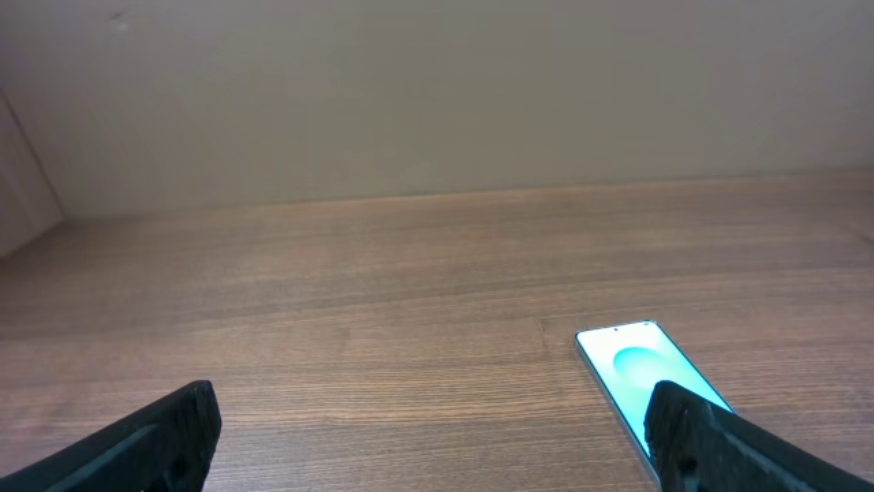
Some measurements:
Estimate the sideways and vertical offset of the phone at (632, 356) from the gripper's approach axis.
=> You'd move 5.7 in right and 5.6 in down.
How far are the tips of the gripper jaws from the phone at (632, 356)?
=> Around 10.8 in to the phone at (632, 356).
